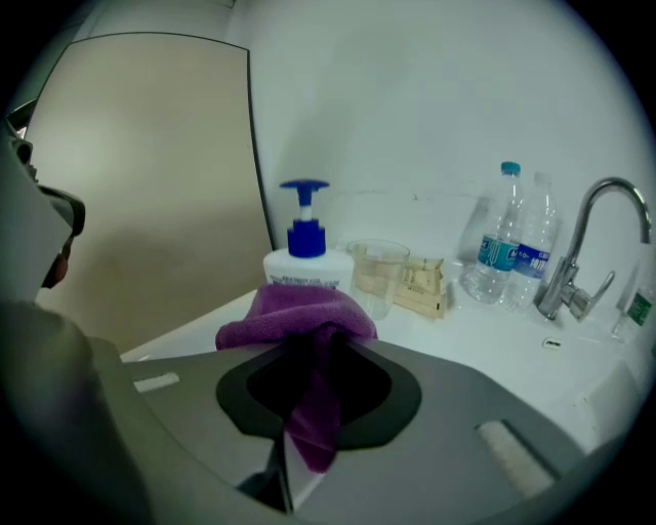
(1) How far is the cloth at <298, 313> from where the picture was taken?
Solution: 94 millimetres
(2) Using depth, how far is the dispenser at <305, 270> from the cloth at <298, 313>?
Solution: 31 millimetres
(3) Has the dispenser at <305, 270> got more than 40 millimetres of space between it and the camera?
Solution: Yes
